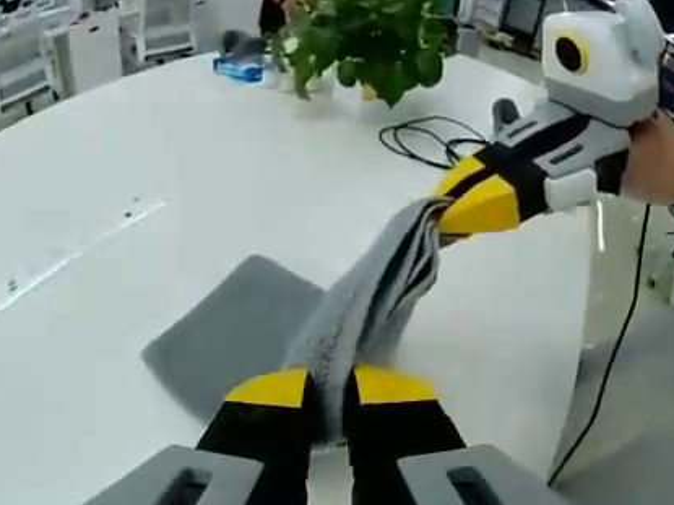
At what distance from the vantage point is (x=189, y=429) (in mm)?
254

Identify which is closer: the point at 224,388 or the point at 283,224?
the point at 224,388

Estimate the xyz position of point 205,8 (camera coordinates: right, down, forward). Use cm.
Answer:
(-119.3, -209.9, 231.4)

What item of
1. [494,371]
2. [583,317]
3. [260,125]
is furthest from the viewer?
[260,125]

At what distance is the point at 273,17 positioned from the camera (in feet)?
4.217

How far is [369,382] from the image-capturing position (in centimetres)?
9.9

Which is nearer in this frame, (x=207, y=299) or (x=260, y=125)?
(x=207, y=299)

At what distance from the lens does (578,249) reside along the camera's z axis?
492mm

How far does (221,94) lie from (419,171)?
497 millimetres

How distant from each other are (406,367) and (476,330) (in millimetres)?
101

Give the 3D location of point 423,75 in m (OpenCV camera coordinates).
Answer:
(0.163, -0.332, 0.576)

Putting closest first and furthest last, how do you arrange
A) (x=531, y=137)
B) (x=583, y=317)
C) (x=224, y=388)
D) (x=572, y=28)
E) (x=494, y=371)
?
(x=572, y=28) < (x=531, y=137) < (x=224, y=388) < (x=494, y=371) < (x=583, y=317)

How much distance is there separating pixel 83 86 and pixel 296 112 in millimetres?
2351

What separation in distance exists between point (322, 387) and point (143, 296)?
0.305 metres

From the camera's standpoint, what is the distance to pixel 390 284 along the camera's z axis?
149 millimetres

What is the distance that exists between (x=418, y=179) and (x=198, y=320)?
414 mm

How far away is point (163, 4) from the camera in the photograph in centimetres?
183.0

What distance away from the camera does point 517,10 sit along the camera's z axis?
4.435 m

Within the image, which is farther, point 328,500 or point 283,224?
point 283,224

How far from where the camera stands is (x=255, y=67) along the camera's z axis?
76.3 centimetres

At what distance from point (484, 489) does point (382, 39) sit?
67.2 cm

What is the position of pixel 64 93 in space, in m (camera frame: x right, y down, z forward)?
(-2.093, -1.117, 1.783)

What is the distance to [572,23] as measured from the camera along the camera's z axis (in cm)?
15.1
